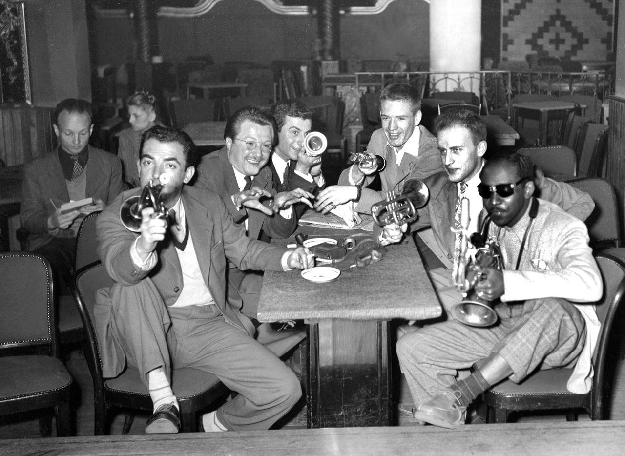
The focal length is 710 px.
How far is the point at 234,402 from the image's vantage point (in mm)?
3018

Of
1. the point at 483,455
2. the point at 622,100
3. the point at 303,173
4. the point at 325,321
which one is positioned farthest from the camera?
the point at 622,100

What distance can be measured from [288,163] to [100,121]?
564cm

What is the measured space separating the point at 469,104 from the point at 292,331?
4.99 meters

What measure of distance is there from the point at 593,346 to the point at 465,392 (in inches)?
21.2

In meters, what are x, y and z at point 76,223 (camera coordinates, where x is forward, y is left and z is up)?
(4.37, 1.45, 0.03)

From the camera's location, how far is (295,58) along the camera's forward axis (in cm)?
1594

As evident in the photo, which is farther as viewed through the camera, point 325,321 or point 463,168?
point 463,168

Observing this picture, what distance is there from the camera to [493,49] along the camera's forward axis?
1538cm

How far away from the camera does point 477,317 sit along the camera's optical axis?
271 centimetres

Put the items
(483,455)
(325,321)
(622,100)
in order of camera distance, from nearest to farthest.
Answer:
1. (483,455)
2. (325,321)
3. (622,100)

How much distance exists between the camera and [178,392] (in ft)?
9.17

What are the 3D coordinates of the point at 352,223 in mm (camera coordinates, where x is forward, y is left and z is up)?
(3756, -210, 25)

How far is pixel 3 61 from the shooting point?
719cm

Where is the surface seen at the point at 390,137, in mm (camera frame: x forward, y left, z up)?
(4125, -455, 523)

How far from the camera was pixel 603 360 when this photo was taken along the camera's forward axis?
274 centimetres

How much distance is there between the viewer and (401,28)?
51.9 feet

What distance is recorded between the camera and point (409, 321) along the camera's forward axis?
2750mm

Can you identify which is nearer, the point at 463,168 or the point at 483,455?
the point at 483,455

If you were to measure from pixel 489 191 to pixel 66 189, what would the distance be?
2810 millimetres

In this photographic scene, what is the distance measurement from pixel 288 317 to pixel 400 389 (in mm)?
1549

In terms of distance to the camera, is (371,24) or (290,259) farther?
(371,24)

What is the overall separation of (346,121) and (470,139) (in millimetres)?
8278
